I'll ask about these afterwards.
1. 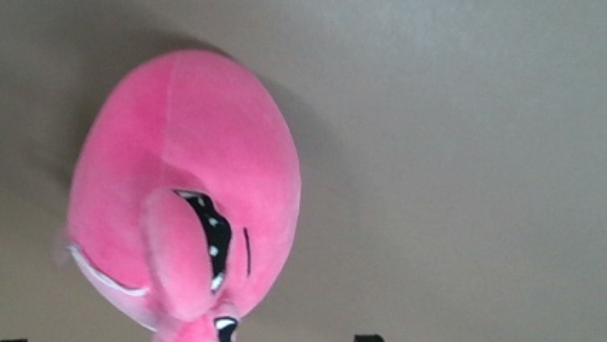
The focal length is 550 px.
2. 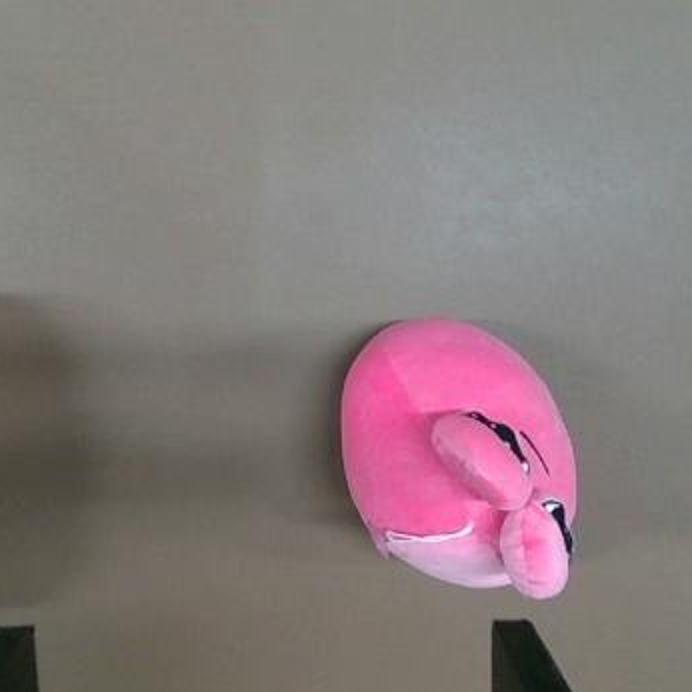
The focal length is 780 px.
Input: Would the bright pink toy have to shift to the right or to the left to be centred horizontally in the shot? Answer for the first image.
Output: right
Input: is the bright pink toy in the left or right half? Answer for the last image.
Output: right
